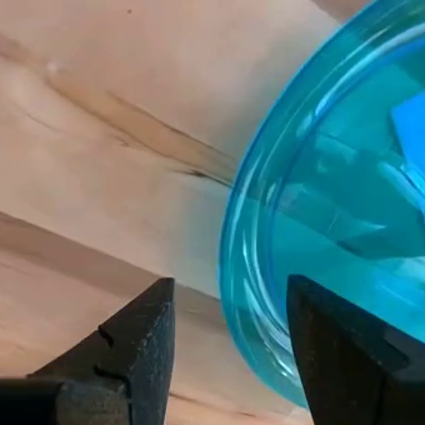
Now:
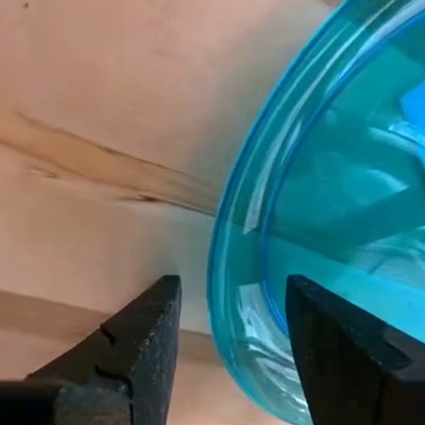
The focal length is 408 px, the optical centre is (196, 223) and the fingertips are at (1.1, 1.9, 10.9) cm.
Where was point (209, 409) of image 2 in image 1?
[221, 378]
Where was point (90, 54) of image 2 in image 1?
[169, 52]
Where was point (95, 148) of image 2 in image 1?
[163, 126]
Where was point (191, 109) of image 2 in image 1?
[239, 103]
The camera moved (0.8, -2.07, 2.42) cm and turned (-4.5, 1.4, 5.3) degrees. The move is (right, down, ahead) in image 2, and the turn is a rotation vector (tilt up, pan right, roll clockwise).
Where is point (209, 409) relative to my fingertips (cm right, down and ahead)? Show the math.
In image 1: (221, 378)
Lens distortion: small
With the camera's turn undone = (221, 378) rotated by (4.5, -1.4, -5.3) degrees = (223, 340)
Parallax in y = 340 - 409 = -69 px
Pixels from centre = 340 - 223 = 117 px
Depth = (focal length × move down - pixels from centre × move ahead) / parallax = (408 × (-2.07) - 117 × 2.42) / (-69) = (-844.56 - 283.14) / (-69) = -1127.7 / (-69) = 16.3 cm
Right of the camera = (x - centre x) × depth / focal length = (209 - 196) × 16.3 / 408 = 0.5 cm
Down from the camera = (y - centre y) × depth / focal length = (409 - 223) × 16.3 / 408 = 7.4 cm
From the fingertips = (right, down, depth) - fingertips = (0.5, 7.4, 16.3) - (1.1, 1.9, 10.9) = (-0.6, 5.5, 5.4) cm
Between the fingers? no
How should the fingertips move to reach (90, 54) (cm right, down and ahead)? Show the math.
In image 1: (169, 52)
Lens distortion: small
With the camera's turn undone = (169, 52) rotated by (4.5, -1.4, -5.3) degrees = (140, 16)
Parallax in x = 140 - 90 = 50 px
Pixels from centre = 140 - 196 = -56 px
Depth = (focal length × move right - pixels from centre × move ahead) / parallax = (408 × 0.8 - (-56) × 2.42) / 50 = (326.4 - (-135.52)) / 50 = 461.92 / 50 = 9.2 cm
Right of the camera = (x - centre x) × depth / focal length = (90 - 196) × 9.2 / 408 = -2.4 cm
Down from the camera = (y - centre y) × depth / focal length = (54 - 223) × 9.2 / 408 = -3.8 cm
From the fingertips = (right, down, depth) - fingertips = (-2.4, -3.8, 9.2) - (1.1, 1.9, 10.9) = (-3.5, -5.7, -1.7) cm
Between the fingers? no
